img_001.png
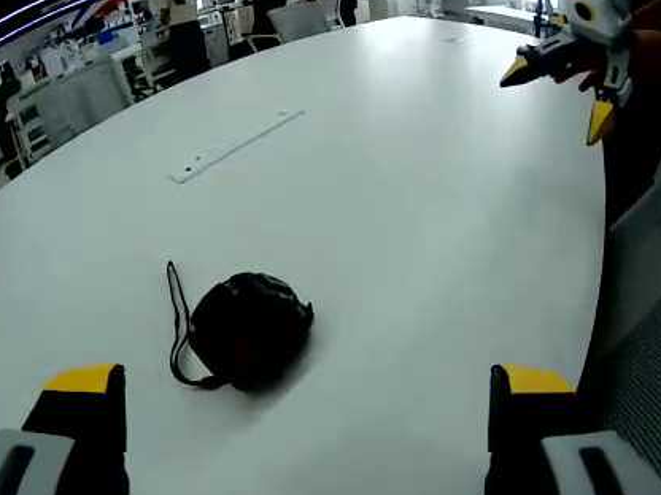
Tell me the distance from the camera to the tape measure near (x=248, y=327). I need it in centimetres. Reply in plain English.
Its depth is about 21.7 centimetres.

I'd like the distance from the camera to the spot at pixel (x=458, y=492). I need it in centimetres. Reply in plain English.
18.2 centimetres.

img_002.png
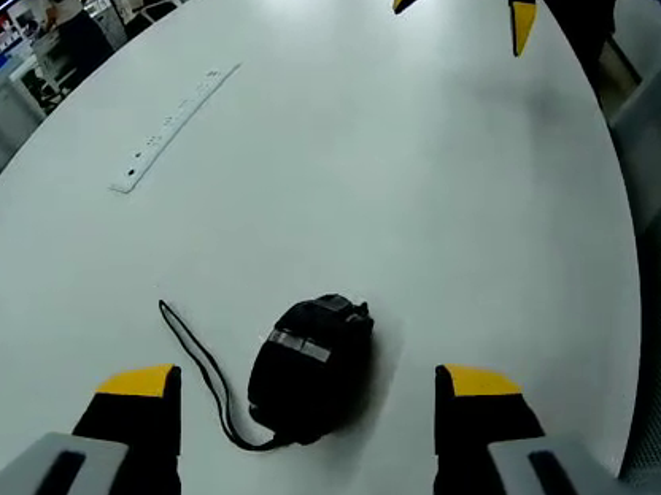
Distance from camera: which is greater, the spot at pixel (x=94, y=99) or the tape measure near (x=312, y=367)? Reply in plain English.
The spot at pixel (x=94, y=99) is further away.

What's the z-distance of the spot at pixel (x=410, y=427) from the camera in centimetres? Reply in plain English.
I'd say 20.2 centimetres.

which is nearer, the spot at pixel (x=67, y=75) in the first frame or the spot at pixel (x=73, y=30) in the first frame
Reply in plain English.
It's the spot at pixel (x=67, y=75) in the first frame.

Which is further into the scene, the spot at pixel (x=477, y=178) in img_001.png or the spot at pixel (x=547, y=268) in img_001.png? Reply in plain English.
I'd go with the spot at pixel (x=477, y=178) in img_001.png.

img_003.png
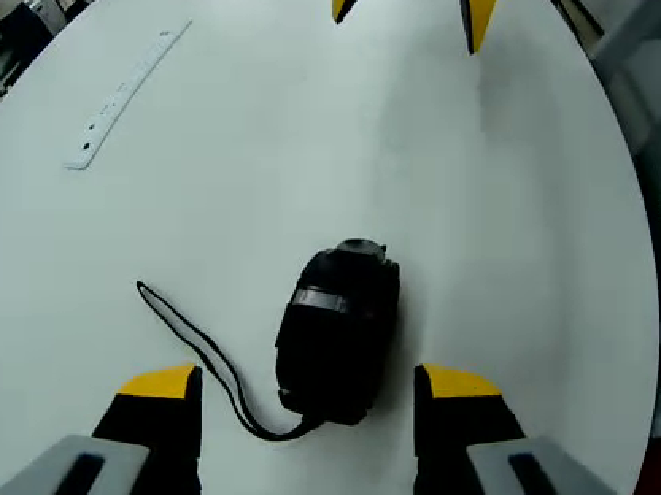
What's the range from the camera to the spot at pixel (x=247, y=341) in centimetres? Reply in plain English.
20.9 centimetres.

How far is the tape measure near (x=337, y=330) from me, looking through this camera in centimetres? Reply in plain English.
Looks like 12.6 centimetres.

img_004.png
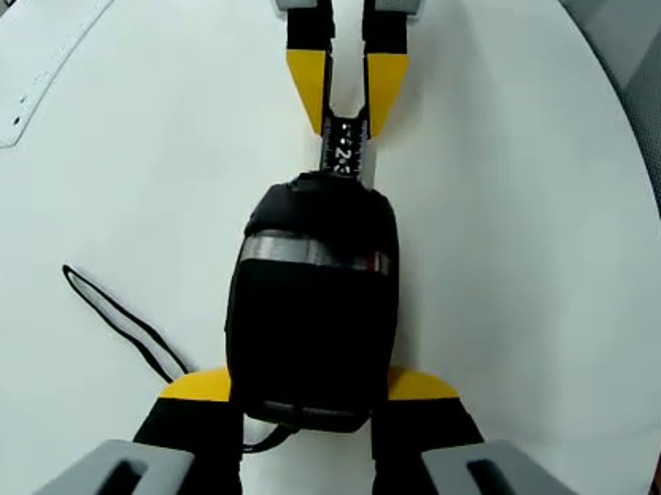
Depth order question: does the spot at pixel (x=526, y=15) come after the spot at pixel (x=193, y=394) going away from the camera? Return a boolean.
true

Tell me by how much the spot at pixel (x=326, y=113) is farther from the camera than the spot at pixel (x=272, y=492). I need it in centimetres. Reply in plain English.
Something like 4.0 centimetres.

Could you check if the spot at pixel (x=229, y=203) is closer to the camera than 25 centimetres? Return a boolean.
true

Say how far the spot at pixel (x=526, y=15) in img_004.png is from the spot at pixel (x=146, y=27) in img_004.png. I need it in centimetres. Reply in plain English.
38.9 centimetres or so.

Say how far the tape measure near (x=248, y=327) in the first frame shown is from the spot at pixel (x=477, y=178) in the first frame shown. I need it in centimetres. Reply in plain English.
Looks like 37.1 centimetres.

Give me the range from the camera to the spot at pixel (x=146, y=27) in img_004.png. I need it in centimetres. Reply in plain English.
The camera is 24.5 centimetres from the spot at pixel (x=146, y=27) in img_004.png.

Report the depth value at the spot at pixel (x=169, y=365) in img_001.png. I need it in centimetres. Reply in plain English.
Depth: 27.3 centimetres.

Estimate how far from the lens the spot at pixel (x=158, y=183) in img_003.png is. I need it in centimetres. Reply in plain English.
That's 27.2 centimetres.

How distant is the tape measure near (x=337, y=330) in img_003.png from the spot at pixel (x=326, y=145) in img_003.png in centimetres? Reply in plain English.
My estimate is 18.0 centimetres.

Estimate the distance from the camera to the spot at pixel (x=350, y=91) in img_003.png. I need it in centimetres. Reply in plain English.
About 28.8 centimetres from the camera.

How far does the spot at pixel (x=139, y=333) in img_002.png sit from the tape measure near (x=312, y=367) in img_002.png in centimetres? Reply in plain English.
approx 20.3 centimetres

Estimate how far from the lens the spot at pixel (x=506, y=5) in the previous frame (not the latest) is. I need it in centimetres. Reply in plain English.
The spot at pixel (x=506, y=5) in the previous frame (not the latest) sits about 34.1 centimetres away.

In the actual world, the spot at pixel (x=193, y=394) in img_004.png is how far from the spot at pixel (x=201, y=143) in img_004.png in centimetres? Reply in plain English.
The distance is about 15.6 centimetres.

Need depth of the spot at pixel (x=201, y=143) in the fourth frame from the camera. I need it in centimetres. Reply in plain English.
19.2 centimetres or so.

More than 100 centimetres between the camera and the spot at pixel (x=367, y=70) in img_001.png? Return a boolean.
false

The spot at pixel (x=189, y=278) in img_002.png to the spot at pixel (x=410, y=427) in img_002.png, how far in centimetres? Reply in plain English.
Best guess: 22.5 centimetres.

